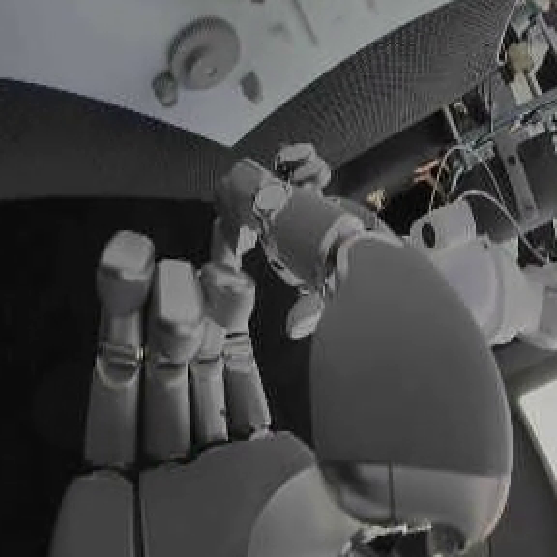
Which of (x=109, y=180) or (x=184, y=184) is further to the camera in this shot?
(x=184, y=184)

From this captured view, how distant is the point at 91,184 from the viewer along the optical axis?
0.889 feet

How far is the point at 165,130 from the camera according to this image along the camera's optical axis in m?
0.262

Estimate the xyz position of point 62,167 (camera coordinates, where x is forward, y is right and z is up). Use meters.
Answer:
(0.211, -0.228, 0.097)

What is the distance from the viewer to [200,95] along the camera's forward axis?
23.4 centimetres

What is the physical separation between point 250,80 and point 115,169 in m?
0.184

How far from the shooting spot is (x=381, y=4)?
0.197 m

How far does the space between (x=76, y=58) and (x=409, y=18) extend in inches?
13.02

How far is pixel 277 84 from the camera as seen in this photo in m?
0.272

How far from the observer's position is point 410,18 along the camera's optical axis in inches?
8.85

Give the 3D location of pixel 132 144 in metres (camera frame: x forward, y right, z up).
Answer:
(0.252, -0.163, 0.122)

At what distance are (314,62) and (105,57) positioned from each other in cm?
21.6

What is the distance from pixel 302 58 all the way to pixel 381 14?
96 millimetres

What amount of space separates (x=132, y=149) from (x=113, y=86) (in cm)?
9.8

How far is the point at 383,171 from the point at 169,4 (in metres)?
1.317

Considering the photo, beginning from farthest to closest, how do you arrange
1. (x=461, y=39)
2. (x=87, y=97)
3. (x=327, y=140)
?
(x=327, y=140) → (x=461, y=39) → (x=87, y=97)

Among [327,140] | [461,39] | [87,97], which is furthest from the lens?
[327,140]

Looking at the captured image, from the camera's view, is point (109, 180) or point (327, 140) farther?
point (327, 140)

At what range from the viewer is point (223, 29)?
0.165 meters

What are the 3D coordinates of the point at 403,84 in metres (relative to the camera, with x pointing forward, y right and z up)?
(0.372, 0.214, 0.266)

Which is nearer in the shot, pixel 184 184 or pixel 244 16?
pixel 244 16

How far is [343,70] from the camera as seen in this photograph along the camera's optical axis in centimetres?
29.4

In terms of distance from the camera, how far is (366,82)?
1.107 feet
